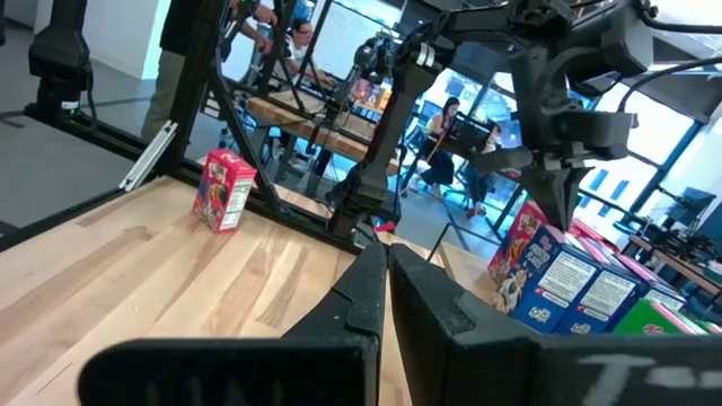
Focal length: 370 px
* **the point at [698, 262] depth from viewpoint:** 125.1 inches
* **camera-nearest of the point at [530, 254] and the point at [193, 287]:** the point at [530, 254]
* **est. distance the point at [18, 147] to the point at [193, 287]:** 99.1 inches
